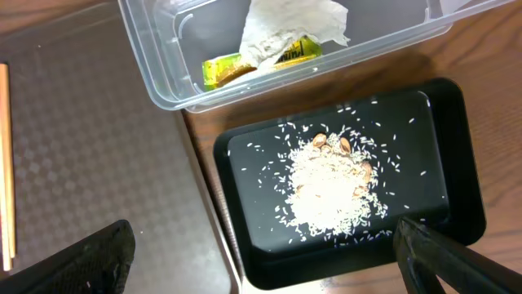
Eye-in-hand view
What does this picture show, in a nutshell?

It shows a tabletop seen from above, with a black tray of white grains next to a clear bin and a dark mat-like panel.

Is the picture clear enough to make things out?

Yes, it's bright enough and the main objects are easy to make out.

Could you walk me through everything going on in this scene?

A black tray holding a pile of white grains with a few brownish, nut-like pieces sits on a wooden surface. Above it is a clear plastic bin containing a crumpled white tissue-like item and a yellow-green package, and to the left is a dark flat panel with a light-coloured stick lying on it. Dark gripper parts poke in at the bottom corners.

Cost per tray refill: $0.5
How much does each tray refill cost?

$0.5 per refill

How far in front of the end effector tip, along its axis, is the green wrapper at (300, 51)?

24.1 cm

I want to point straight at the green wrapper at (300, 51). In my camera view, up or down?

Up

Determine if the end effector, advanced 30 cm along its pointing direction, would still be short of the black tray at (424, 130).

No

